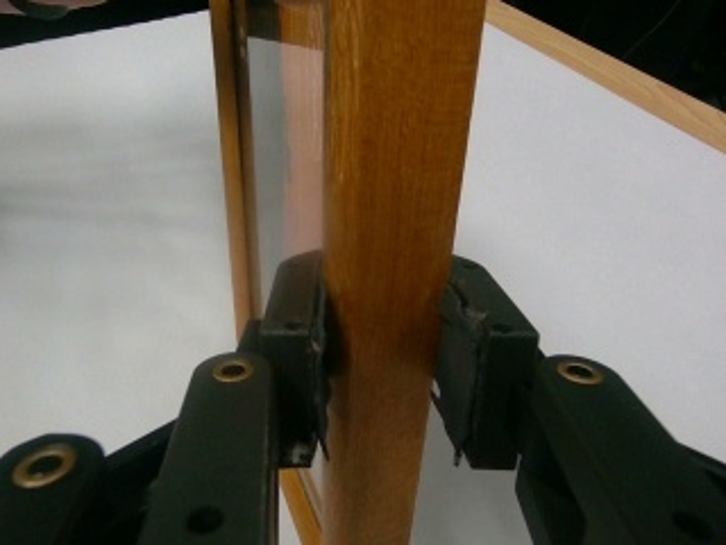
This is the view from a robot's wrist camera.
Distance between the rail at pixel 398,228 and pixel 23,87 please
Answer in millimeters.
461 millimeters.
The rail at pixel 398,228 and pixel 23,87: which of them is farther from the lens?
Pixel 23,87.
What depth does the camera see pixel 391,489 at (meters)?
0.103 meters.
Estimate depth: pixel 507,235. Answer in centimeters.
29.8 centimeters.
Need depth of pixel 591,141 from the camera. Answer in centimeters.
36.6 centimeters.
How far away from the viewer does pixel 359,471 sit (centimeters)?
9.7 centimeters.
